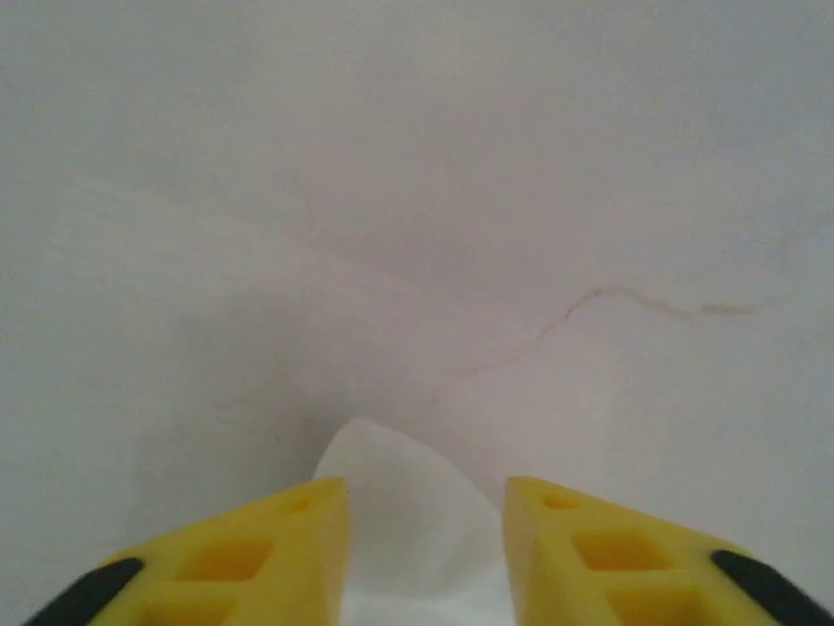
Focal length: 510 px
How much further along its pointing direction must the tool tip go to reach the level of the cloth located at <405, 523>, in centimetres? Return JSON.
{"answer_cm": 2.7}

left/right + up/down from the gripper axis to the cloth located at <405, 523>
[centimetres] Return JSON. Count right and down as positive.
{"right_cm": -0.5, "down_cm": 3.5}

